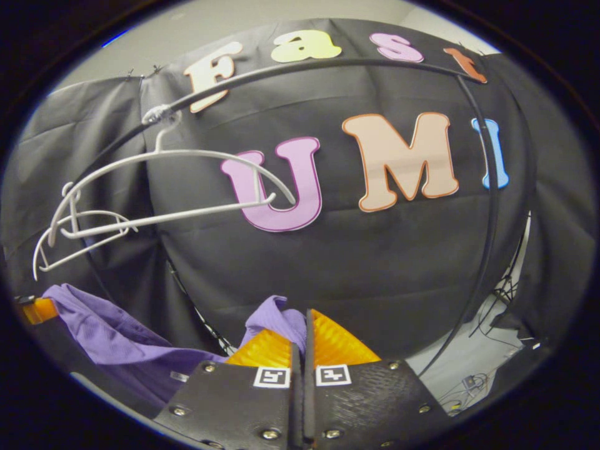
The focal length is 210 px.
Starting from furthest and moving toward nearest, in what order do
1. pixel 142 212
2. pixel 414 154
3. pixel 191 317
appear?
1. pixel 191 317
2. pixel 142 212
3. pixel 414 154

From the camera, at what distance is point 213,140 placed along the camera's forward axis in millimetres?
543

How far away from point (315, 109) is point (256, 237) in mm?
473

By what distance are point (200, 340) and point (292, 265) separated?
571mm

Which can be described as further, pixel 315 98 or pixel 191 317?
pixel 191 317

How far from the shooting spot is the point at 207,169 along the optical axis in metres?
0.566

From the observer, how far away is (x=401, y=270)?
22.79 inches

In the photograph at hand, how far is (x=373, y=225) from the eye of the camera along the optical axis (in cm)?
55.6

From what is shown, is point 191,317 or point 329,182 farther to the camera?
point 191,317

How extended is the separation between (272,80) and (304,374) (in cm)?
71.7

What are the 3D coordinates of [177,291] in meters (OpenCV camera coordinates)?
(-0.462, 0.280, 0.606)

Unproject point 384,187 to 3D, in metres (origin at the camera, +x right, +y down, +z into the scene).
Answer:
(0.230, -0.119, 0.505)

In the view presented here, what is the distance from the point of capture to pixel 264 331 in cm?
10.4

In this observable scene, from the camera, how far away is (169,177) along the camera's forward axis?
56.9cm

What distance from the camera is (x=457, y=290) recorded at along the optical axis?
567mm

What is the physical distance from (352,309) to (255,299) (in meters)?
0.358

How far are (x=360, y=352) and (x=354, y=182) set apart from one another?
0.505 m

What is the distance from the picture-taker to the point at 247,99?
490mm

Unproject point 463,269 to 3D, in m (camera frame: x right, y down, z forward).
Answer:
(0.612, 0.183, 0.540)

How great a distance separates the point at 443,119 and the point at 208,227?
2.782 ft

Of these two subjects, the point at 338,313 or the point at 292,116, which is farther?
the point at 338,313

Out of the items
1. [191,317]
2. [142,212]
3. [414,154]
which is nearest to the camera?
[414,154]

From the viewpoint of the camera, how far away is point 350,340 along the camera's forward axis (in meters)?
0.092
